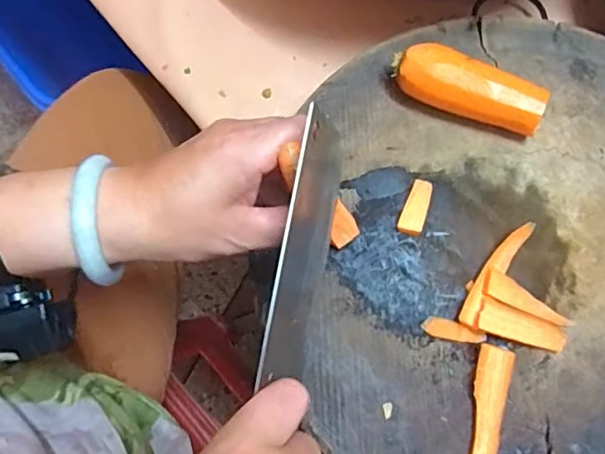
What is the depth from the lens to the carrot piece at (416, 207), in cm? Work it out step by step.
Edges: (425, 180), (407, 234)
True size parallel to the image plane: about 4.0 cm
Apparent size = sqrt((425 - 407)^2 + (234 - 180)^2) = 57 px
Focal length: about 540 px
Distance from the camera = focal length * true size / apparent size = 540 * 4.0 / 57 = 37.9 cm
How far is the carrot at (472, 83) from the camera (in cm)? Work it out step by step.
Edges: (398, 59), (541, 119)
True size parallel to the image plane: about 11.2 cm
Apparent size = sqrt((541 - 398)^2 + (119 - 59)^2) = 155 px
Distance from the camera = focal length * true size / apparent size = 540 * 11.2 / 155 = 39.0 cm
